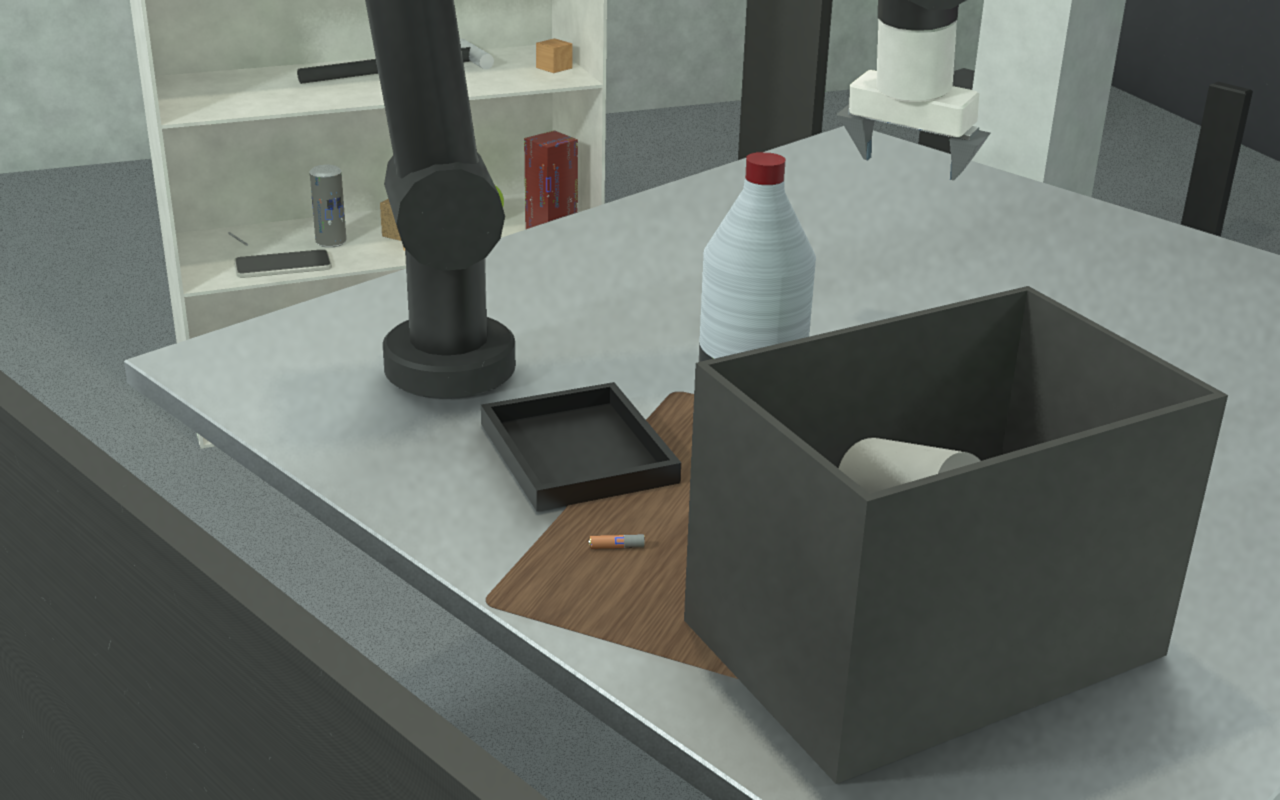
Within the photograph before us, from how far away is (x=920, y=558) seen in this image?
0.939m

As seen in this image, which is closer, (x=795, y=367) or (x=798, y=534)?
(x=798, y=534)

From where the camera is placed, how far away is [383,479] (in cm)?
132.2

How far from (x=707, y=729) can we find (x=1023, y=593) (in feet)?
0.766

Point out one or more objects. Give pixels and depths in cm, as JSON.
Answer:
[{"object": "battery", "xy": [617, 541], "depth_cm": 122.8}]

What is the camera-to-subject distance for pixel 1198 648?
1.136m

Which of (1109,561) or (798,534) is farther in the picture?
(1109,561)

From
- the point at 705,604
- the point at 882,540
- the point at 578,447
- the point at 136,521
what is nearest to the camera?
the point at 136,521

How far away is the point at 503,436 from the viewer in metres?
1.348

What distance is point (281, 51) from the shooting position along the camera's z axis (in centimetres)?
256.8

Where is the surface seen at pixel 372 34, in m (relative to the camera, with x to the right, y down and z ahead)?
(-0.235, -0.322, 1.330)

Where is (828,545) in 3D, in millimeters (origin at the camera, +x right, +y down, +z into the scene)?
(117, 91, 942)

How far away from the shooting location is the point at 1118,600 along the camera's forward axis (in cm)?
106.4

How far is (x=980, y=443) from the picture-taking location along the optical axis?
1.219 metres

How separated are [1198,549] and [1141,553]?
0.232 metres

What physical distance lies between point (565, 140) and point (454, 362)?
1.214 m

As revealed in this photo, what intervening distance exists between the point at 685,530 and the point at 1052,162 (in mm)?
1568

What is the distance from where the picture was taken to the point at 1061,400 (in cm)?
116.0
